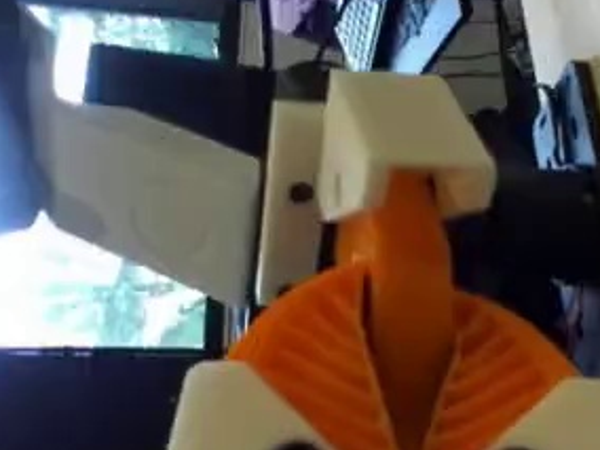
- Less than 10 centimetres between the lens and the spot at 474,313? Yes or no?
- no
- Less than 10 centimetres between the lens and the spot at 286,440? Yes or no?
- no
- Less than 20 centimetres between the lens and the spot at 41,193? Yes or no?
- no
- Less than 10 centimetres between the lens and the spot at 11,13? Yes or no?
- no
- Less than 300 centimetres between the lens and the spot at 22,366? Yes or no?
- yes
